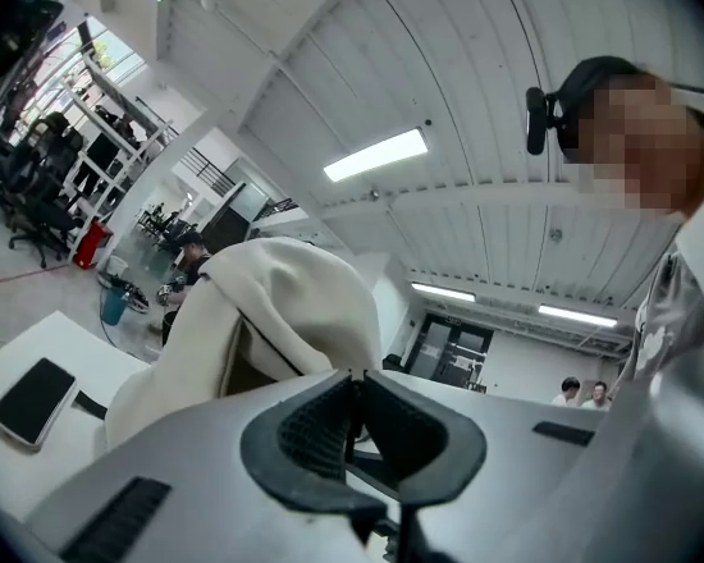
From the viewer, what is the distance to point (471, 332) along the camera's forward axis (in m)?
4.330

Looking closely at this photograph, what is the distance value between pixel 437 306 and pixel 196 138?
5822 millimetres

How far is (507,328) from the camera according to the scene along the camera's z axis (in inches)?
134.78

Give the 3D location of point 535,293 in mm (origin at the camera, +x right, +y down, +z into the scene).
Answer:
(2845, 197, 2321)

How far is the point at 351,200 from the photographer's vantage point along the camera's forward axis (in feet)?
9.496

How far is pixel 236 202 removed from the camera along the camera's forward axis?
19.177ft

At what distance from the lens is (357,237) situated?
3.830 metres

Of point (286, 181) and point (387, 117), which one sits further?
point (286, 181)

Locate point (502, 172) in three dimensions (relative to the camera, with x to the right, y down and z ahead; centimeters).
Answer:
(132.9, -97.0, 131.2)

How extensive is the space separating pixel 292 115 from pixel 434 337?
5.429 m

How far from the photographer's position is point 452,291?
289.0cm

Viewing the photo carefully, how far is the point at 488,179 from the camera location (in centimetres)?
146.7

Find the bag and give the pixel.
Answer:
(277, 315)

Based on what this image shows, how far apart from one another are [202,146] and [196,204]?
6.290 ft

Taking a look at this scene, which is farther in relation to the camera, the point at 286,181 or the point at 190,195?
the point at 190,195

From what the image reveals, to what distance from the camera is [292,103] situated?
1.664m

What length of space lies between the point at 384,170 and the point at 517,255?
197.9cm

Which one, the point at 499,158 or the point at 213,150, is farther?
the point at 213,150
